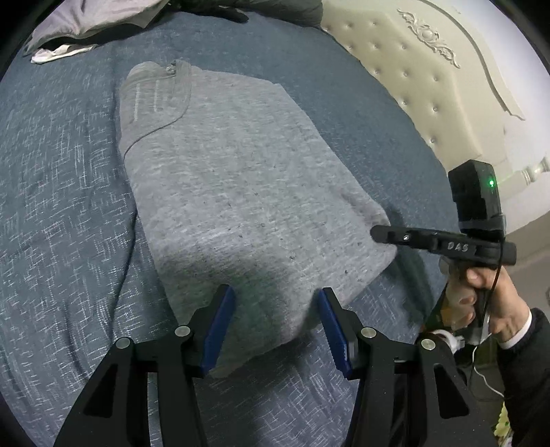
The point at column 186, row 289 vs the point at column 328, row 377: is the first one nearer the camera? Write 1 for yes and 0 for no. 1
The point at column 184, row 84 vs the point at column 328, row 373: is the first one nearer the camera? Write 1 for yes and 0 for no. 0
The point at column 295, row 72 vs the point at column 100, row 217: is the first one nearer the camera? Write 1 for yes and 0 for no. 0
